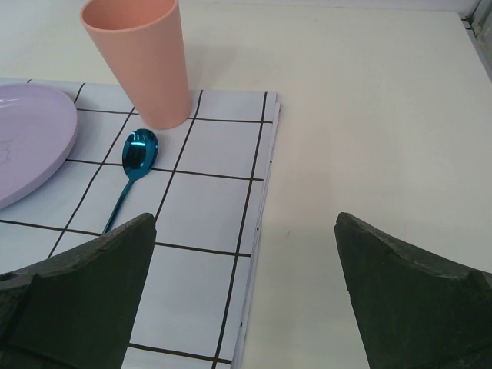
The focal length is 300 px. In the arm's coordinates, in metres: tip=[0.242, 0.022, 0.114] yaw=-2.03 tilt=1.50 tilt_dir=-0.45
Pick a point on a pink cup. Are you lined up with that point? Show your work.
Pink cup: at (135, 34)
Going straight down, the gripper lands at: (255, 287)
Gap right in the picture ≈ -0.091 m
Gap up in the picture ≈ 0.173 m
Picture right, in the arm's axes = (cos(yaw), sin(yaw)) = (cos(-2.03), sin(-2.03)) = (-0.443, -0.896)
Picture up, in the arm's axes = (-sin(yaw), cos(yaw)) = (0.896, -0.443)
Move = gap right × picture right + gap up × picture up = -0.091 × (-0.443, -0.896) + 0.173 × (0.896, -0.443) = (0.195, 0.005) m
Goal = tip + move = (0.242, 0.022) + (0.195, 0.005) = (0.437, 0.027) m
Length of the move = √(0.195² + 0.005²) = 0.195 m
Lined up (within 0.02 m)? 0.195 ≥ 0.02, so no
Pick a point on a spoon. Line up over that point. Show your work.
Spoon: at (141, 149)
Going straight down, the gripper lands at: (255, 287)
Gap right in the picture ≈ -0.113 m
Gap up in the picture ≈ 0.133 m
Picture right, in the arm's axes = (cos(yaw), sin(yaw)) = (cos(-2.03), sin(-2.03)) = (-0.443, -0.896)
Picture up, in the arm's axes = (-sin(yaw), cos(yaw)) = (0.896, -0.443)
Move = gap right × picture right + gap up × picture up = -0.113 × (-0.443, -0.896) + 0.133 × (0.896, -0.443) = (0.169, 0.042) m
Goal = tip + move = (0.242, 0.022) + (0.169, 0.042) = (0.411, 0.064) m
Length of the move = √(0.169² + 0.042²) = 0.174 m
Lined up before moving (within 0.02 m)? 0.174 ≥ 0.02, so no
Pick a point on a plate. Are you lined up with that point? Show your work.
Plate: at (38, 115)
Going straight down, the gripper lands at: (255, 287)
Gap right in the picture ≈ -0.266 m
Gap up in the picture ≈ 0.212 m
Picture right, in the arm's axes = (cos(yaw), sin(yaw)) = (cos(-2.03), sin(-2.03)) = (-0.443, -0.896)
Picture up, in the arm's axes = (-sin(yaw), cos(yaw)) = (0.896, -0.443)
Move = gap right × picture right + gap up × picture up = -0.266 × (-0.443, -0.896) + 0.212 × (0.896, -0.443) = (0.308, 0.144) m
Goal = tip + move = (0.242, 0.022) + (0.308, 0.144) = (0.550, 0.166) m
Length of the move = √(0.308² + 0.144²) = 0.340 m
Lined up (within 0.02 m)? 0.340 ≥ 0.02, so no
